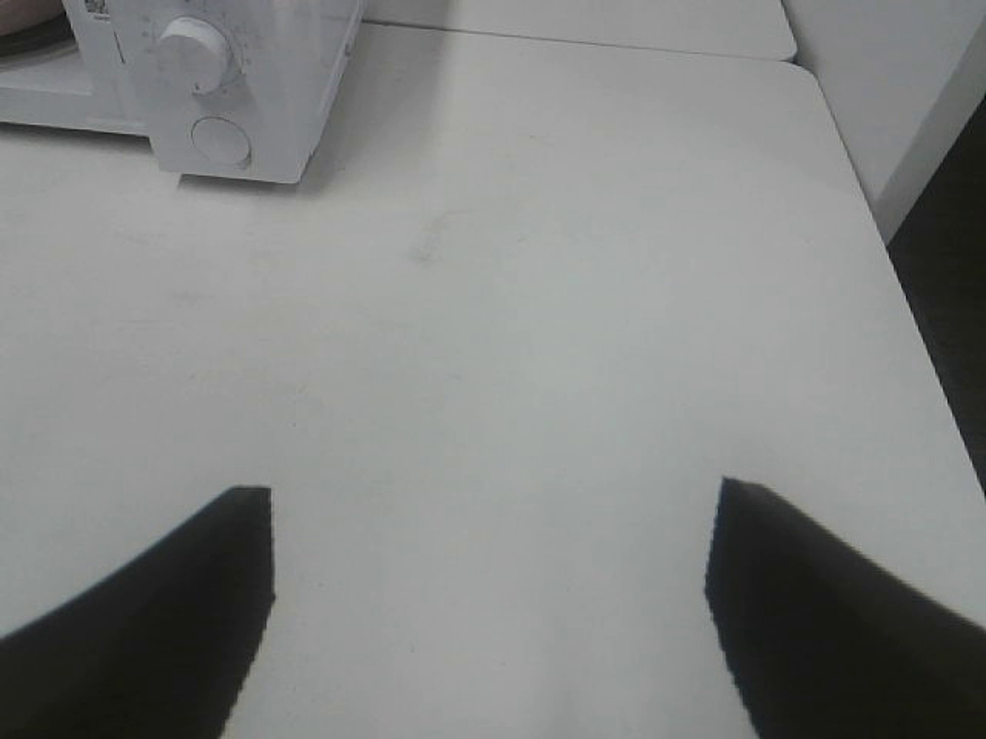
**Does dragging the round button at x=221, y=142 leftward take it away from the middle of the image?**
Yes

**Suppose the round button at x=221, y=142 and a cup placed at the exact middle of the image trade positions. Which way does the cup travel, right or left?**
Left

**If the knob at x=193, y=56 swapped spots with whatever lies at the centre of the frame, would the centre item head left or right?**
Left

